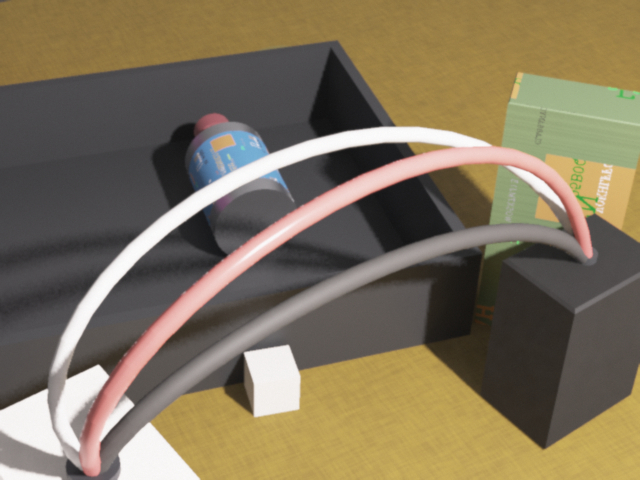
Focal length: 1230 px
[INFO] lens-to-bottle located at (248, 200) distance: 896 millimeters.
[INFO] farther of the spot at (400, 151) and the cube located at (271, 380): The spot at (400, 151).
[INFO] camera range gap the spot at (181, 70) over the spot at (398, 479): 238 millimeters.
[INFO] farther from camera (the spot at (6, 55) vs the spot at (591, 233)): The spot at (6, 55).
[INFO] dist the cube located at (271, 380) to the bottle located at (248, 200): 158 millimeters.
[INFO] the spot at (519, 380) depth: 789 millimeters.
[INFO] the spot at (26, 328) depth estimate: 864 millimeters.
